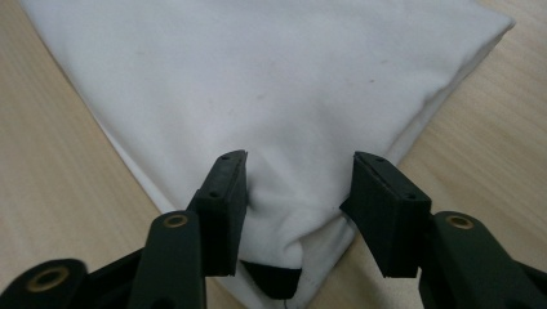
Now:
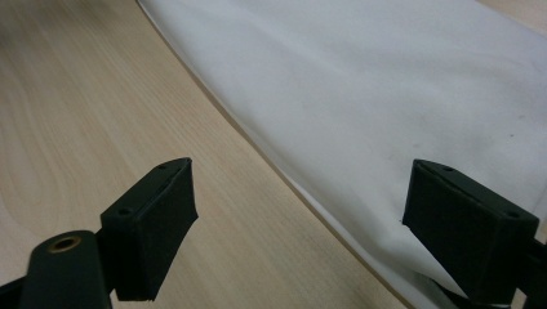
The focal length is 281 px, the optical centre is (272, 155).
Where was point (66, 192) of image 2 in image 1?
out of view
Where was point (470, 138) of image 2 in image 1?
[321, 86]
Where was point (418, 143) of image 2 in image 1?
[263, 93]
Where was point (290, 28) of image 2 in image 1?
out of view
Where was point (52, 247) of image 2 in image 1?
on the gripper
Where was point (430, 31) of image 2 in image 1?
out of view
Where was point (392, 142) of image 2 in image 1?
[235, 93]
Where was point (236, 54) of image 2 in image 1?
out of view
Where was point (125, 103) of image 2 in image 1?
out of view
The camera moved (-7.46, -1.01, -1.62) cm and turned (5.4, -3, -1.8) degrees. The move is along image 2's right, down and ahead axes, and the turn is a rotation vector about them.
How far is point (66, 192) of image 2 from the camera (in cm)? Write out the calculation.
Match in image 1: out of view, so can't triangulate
Depth by eye ~ 15.2 cm
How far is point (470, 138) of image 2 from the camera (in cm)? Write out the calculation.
Match in image 1: (321, 86)
Lens distortion: small
Without the rotation = (321, 86) rotated by (-5.4, 3, 1.8) degrees = (337, 115)
Shift in x = 337 - 470 = -133 px
Pixels from centre = 337 - 272 = 65 px
Depth = (focal length * move right - pixels from centre * move ahead) / shift = (281 * (-7.46) - 65 * (-1.62)) / (-133) = (-2096.26 - (-105.3)) / (-133) = -1990.96 / (-133) = 15.0 cm
